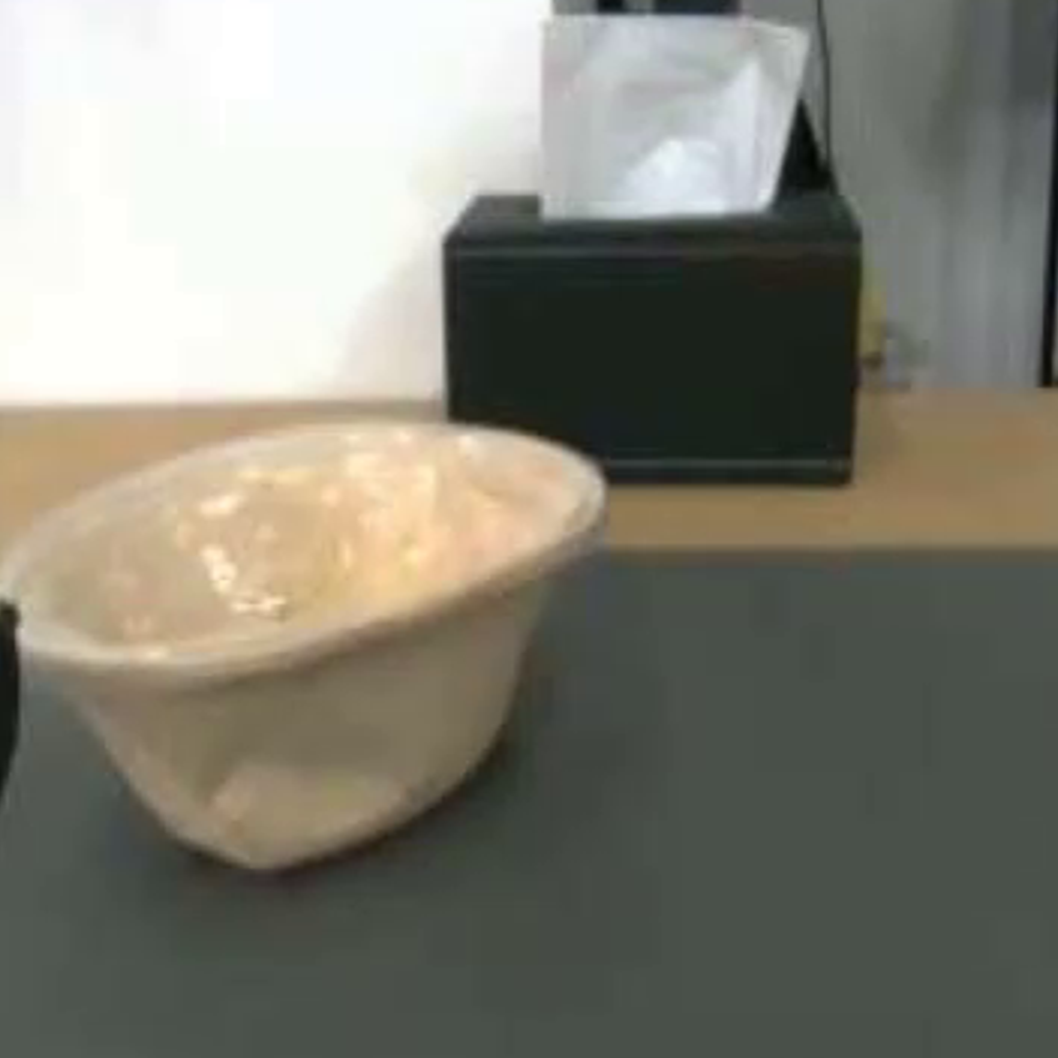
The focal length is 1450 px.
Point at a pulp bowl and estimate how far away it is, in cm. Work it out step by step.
Pixel: (299, 629)
Opposite edges: (75, 718), (600, 534)
Span in pixels = sqrt((600 - 75)^2 + (718 - 534)^2) = 556 px
Actual span ≈ 15.7 cm
Distance = focal length * actual span / span in pixels = 1450 * 15.7 / 556 = 40.9 cm
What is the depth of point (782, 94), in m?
0.715
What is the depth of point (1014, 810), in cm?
43.8
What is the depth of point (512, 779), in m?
0.468
